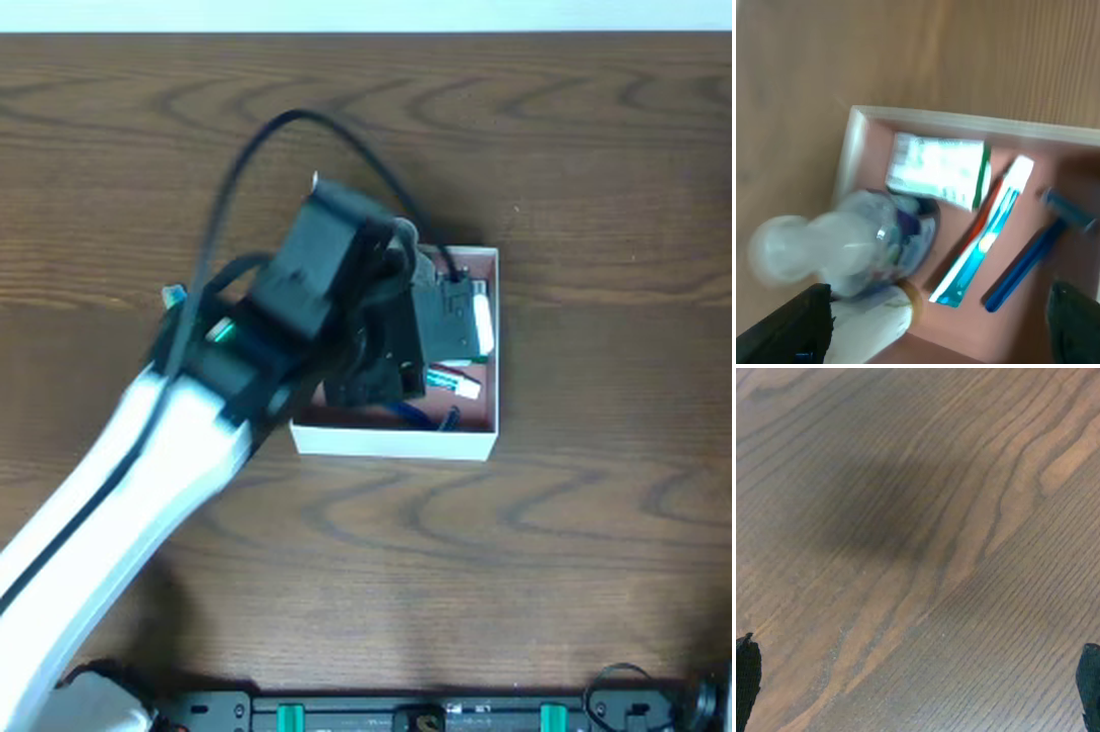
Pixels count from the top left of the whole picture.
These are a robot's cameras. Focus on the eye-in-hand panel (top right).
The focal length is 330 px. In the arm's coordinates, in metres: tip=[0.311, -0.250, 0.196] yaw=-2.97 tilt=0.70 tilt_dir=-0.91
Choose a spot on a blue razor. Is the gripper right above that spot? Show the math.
Blue razor: pixel (1036, 257)
Where the gripper would land: (1019, 254)
Offset right in the picture ≈ 0.015 m
Offset up in the picture ≈ -0.002 m
Picture right, in the arm's axes = (cos(yaw), sin(yaw)) = (cos(-2.97), sin(-2.97)) = (-0.985, -0.171)
Picture up, in the arm's axes = (-sin(yaw), cos(yaw)) = (0.171, -0.985)
Move = offset right · picture right + offset up · picture up = 0.015 · (-0.985, -0.171) + (-0.002) · (0.171, -0.985) = (-0.015, -0.001) m
New position = tip + move = (0.311, -0.250) + (-0.015, -0.001) = (0.296, -0.251) m
Length of the move = √((-0.015)² + (-0.001)²) = 0.015 m
Lined up (within 0.02 m)? 0.015 < 0.02, so yes
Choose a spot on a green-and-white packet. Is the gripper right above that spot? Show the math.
Green-and-white packet: pixel (938, 169)
Where the gripper would land: (1019, 254)
Offset right in the picture ≈ -0.064 m
Offset up in the picture ≈ 0.074 m
Picture right, in the arm's axes = (cos(yaw), sin(yaw)) = (cos(-2.97), sin(-2.97)) = (-0.985, -0.171)
Picture up, in the arm's axes = (-sin(yaw), cos(yaw)) = (0.171, -0.985)
Move = offset right · picture right + offset up · picture up = -0.064 · (-0.985, -0.171) + 0.074 · (0.171, -0.985) = (0.076, -0.062) m
New position = tip + move = (0.311, -0.250) + (0.076, -0.062) = (0.387, -0.312) m
Length of the move = √(0.076² + (-0.062)²) = 0.098 m
Lined up (within 0.02 m)? 0.098 ≥ 0.02, so no
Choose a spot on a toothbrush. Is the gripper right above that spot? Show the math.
Toothbrush: pixel (983, 246)
Where the gripper would land: (1019, 254)
Offset right in the picture ≈ -0.029 m
Offset up in the picture ≈ 0.007 m
Picture right, in the arm's axes = (cos(yaw), sin(yaw)) = (cos(-2.97), sin(-2.97)) = (-0.985, -0.171)
Picture up, in the arm's axes = (-sin(yaw), cos(yaw)) = (0.171, -0.985)
Move = offset right · picture right + offset up · picture up = -0.029 · (-0.985, -0.171) + 0.007 · (0.171, -0.985) = (0.030, -0.002) m
New position = tip + move = (0.311, -0.250) + (0.030, -0.002) = (0.341, -0.252) m
Length of the move = √(0.030² + (-0.002)²) = 0.030 m
Lined up (within 0.02 m)? 0.030 ≥ 0.02, so no
